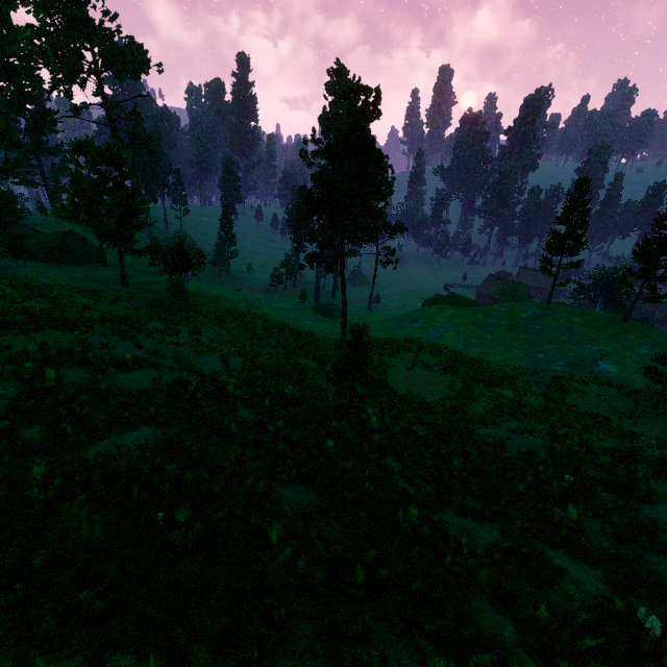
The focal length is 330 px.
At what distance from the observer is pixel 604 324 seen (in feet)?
131

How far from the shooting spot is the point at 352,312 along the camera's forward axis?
69250mm

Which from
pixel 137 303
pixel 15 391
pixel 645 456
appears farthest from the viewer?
pixel 137 303

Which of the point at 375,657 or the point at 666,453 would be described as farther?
the point at 666,453

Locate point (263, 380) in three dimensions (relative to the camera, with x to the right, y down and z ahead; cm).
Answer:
(-351, 237, 1666)

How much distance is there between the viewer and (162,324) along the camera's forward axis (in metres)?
20.2

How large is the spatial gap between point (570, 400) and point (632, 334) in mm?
18929

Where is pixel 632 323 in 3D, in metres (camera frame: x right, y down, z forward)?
(36.04, -1.19, 40.25)

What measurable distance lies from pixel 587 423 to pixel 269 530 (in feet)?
86.6

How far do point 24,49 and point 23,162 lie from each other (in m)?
27.5

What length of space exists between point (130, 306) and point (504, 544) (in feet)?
109

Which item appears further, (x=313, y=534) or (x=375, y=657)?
(x=313, y=534)

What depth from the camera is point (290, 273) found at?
78812 mm

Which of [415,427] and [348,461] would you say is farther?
[415,427]

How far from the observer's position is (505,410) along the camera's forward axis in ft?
71.9

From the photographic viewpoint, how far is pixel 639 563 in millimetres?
6891

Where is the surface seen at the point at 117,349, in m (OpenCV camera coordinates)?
(-8.88, 0.66, 13.70)

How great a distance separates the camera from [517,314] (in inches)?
1857

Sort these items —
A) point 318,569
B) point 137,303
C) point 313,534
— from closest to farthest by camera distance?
point 318,569, point 313,534, point 137,303

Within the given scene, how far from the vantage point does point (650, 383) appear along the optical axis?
100 ft

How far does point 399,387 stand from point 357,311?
46.7 m

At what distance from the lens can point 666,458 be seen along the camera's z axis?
1250 centimetres

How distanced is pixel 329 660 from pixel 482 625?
7.18ft
